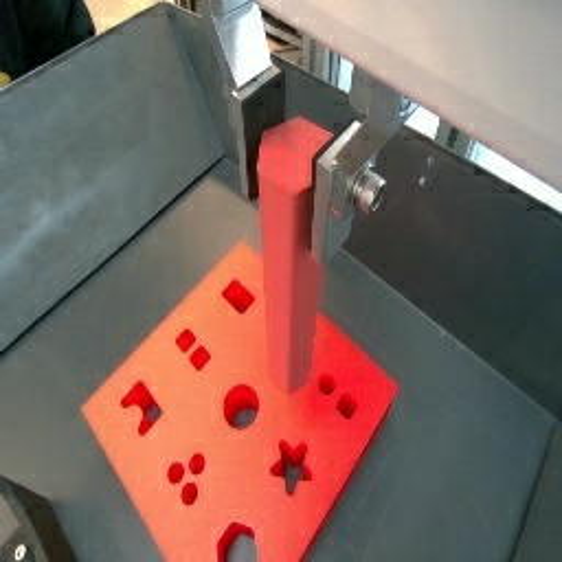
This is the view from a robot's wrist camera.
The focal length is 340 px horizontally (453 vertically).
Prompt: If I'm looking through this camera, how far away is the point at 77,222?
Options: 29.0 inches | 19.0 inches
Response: 19.0 inches

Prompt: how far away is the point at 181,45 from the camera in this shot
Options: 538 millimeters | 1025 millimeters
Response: 538 millimeters

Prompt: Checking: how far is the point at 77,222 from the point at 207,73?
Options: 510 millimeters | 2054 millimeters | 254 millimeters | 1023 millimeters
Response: 254 millimeters

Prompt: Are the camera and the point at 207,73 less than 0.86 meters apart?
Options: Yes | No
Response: Yes

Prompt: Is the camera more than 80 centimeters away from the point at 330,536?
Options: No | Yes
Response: No

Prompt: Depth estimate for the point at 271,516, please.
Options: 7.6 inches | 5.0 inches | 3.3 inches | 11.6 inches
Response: 11.6 inches

